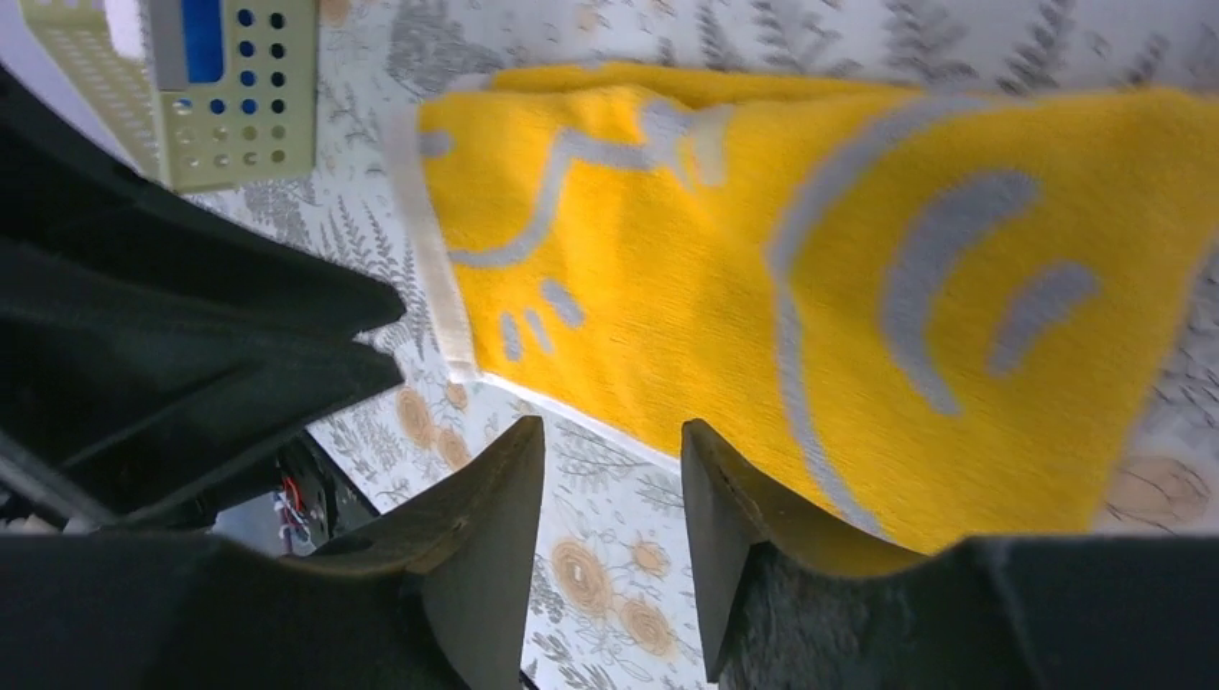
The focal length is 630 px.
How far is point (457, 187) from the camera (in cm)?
23.2
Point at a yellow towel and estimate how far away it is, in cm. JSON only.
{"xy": [866, 272], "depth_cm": 14.4}
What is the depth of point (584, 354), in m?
0.234
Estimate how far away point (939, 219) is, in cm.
13.0
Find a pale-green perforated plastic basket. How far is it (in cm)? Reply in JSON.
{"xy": [204, 150], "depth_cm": 32.8}
